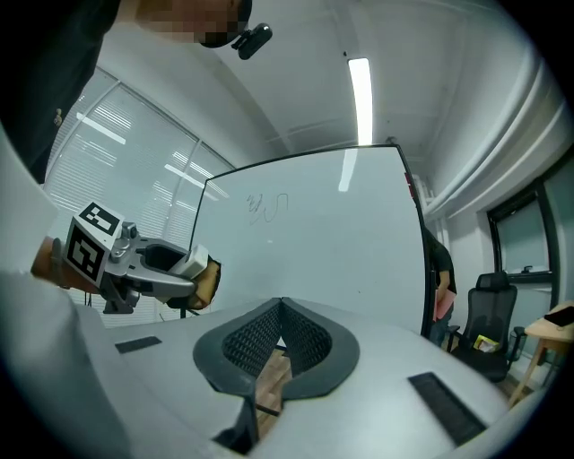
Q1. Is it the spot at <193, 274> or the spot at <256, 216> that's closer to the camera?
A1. spot at <193, 274>

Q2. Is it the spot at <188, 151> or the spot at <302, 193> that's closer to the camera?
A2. spot at <302, 193>

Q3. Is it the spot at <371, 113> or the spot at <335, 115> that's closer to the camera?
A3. spot at <371, 113>

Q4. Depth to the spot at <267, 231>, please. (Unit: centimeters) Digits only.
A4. 60.9

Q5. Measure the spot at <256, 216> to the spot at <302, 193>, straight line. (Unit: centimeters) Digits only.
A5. 25.0

